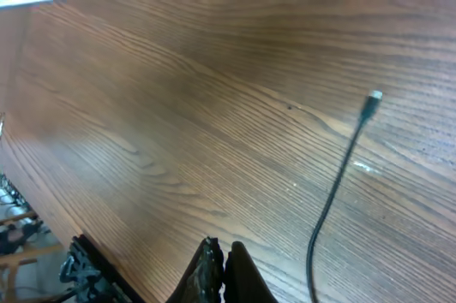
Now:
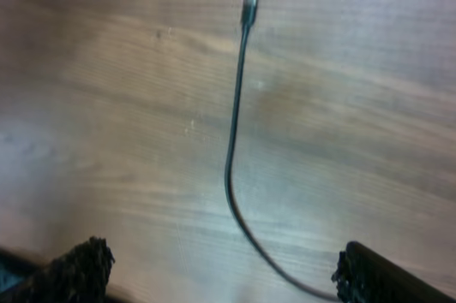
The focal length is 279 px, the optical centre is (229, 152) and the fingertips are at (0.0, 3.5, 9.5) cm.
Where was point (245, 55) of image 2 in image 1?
[356, 140]
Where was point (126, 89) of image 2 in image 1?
[247, 141]
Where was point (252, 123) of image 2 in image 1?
[349, 200]
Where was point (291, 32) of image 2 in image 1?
[408, 133]
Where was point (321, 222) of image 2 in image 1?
out of view
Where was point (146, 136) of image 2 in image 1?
[249, 183]
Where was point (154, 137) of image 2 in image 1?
[256, 186]
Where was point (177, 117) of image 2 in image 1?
[282, 176]
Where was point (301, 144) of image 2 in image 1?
[394, 233]
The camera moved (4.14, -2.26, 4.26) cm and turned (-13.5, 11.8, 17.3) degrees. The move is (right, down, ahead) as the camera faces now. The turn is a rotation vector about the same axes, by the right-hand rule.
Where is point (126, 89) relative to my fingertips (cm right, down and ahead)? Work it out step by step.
Same point in image 1: (247, 141)
Lens distortion: small
Corrected for the turn = (247, 141) rotated by (13.5, -11.8, -17.3) degrees = (175, 77)
Disparity in x = 175 − 126 = 49 px
Pixels from centre = 175 − 229 = -54 px
Depth = (focal length × move right − pixels from centre × move ahead) ÷ disparity = (279 × 4.14 − (-54) × 4.26) ÷ 49 = (1155.06 − (-230.04)) ÷ 49 = 1385.1 ÷ 49 = 28.3 cm
Right of the camera = (x − centre x) × depth ÷ focal length = (126 − 229) × 28.3 ÷ 279 = -10.4 cm
Down from the camera = (y − centre y) × depth ÷ focal length = (89 − 152) × 28.3 ÷ 279 = -6.4 cm
From the fingertips = (right, down, depth) − fingertips = (-10.4, -6.4, 28.3) − (0.0, 3.5, 9.5) = (-10.4, -9.9, 18.8) cm
Between the fingers? no
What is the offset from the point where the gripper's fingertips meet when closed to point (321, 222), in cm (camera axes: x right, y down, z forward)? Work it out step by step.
Same point in image 1: out of view, so can't triangulate
Depth by eye ≈ 27.5 cm
Right of the camera = (x − centre x) × depth ÷ focal length = (321 − 229) × 27.5 ÷ 279 = 9.1 cm
Down from the camera = (y − centre y) × depth ÷ focal length = (222 − 152) × 27.5 ÷ 279 = 6.9 cm
From the fingertips = (right, down, depth) − fingertips = (9.1, 6.9, 27.5) − (0.0, 3.5, 9.5) = (9.1, 3.4, 18.0) cm
Between the fingers? no
